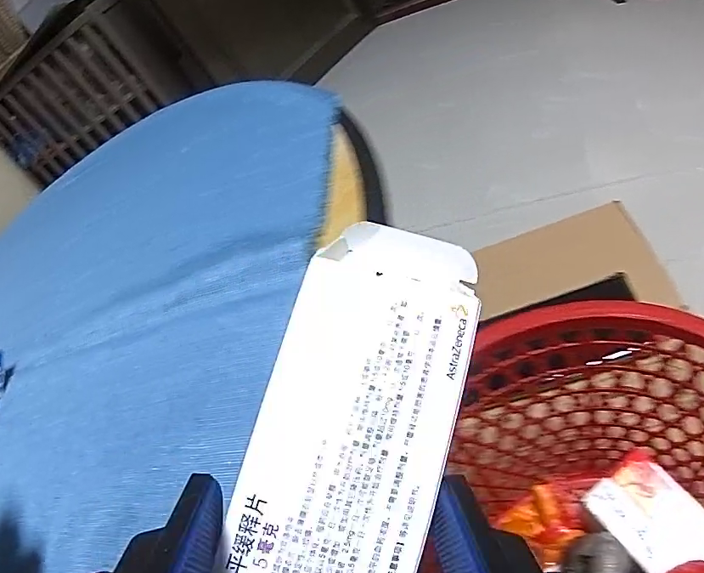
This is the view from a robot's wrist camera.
Question: depth from camera for the long white medicine box at [364, 445]
Tell me briefly.
Answer: 11.0 cm, roughly.

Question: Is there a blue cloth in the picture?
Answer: Yes, a blue cloth covers the surface on the left.

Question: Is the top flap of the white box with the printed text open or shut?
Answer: The top flap of the white box is open.

Question: How far from the camera would you say the spot at [568, 258] is? Tell me briefly.
Answer: About 41.2 cm.

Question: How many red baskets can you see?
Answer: There is one red basket.

